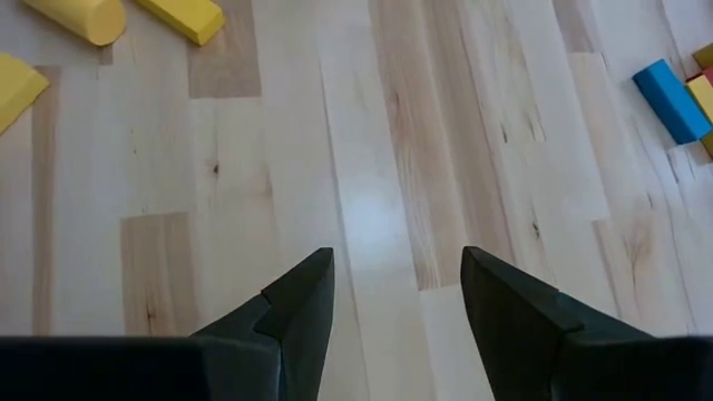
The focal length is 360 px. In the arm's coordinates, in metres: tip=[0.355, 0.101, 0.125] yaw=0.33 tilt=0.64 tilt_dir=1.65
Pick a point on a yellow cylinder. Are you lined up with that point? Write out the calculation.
Yellow cylinder: pixel (93, 17)
Where the gripper would land if it went straight down: (342, 281)
Error right in the picture: about -0.153 m
Error up in the picture: about 0.146 m
Picture right, in the arm's axes = (cos(yaw), sin(yaw)) = (cos(0.33), sin(0.33)) = (0.946, 0.324)
Picture up, in the arm's axes = (-sin(yaw), cos(yaw)) = (-0.324, 0.946)
Move = error right * picture right + error up * picture up = -0.153 * (0.946, 0.324) + 0.146 * (-0.324, 0.946) = (-0.192, 0.089) m
Goal = tip + move = (0.355, 0.101) + (-0.192, 0.089) = (0.163, 0.190) m
Length of the move = sqrt((-0.192)^2 + 0.089^2) = 0.212 m
Lined up (within 0.02 m)? 0.212 >= 0.02, so no
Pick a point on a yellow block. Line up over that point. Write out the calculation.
Yellow block: pixel (194, 16)
Where the gripper would land if it went straight down: (342, 281)
Error right in the picture: about -0.102 m
Error up in the picture: about 0.165 m
Picture right, in the arm's axes = (cos(yaw), sin(yaw)) = (cos(0.33), sin(0.33)) = (0.946, 0.324)
Picture up, in the arm's axes = (-sin(yaw), cos(yaw)) = (-0.324, 0.946)
Move = error right * picture right + error up * picture up = -0.102 * (0.946, 0.324) + 0.165 * (-0.324, 0.946) = (-0.150, 0.123) m
Goal = tip + move = (0.355, 0.101) + (-0.150, 0.123) = (0.205, 0.224) m
Length of the move = sqrt((-0.150)^2 + 0.123^2) = 0.194 m
Lined up already (within 0.02 m)? 0.194 >= 0.02, so no
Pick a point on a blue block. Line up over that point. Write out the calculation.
Blue block: pixel (672, 101)
Where the gripper would land if it went straight down: (342, 281)
Error right in the picture: about 0.286 m
Error up in the picture: about 0.155 m
Picture right, in the arm's axes = (cos(yaw), sin(yaw)) = (cos(0.33), sin(0.33)) = (0.946, 0.324)
Picture up, in the arm's axes = (-sin(yaw), cos(yaw)) = (-0.324, 0.946)
Move = error right * picture right + error up * picture up = 0.286 * (0.946, 0.324) + 0.155 * (-0.324, 0.946) = (0.220, 0.239) m
Goal = tip + move = (0.355, 0.101) + (0.220, 0.239) = (0.575, 0.340) m
Length of the move = sqrt(0.220^2 + 0.239^2) = 0.325 m
Lined up already (within 0.02 m)? 0.325 >= 0.02, so no
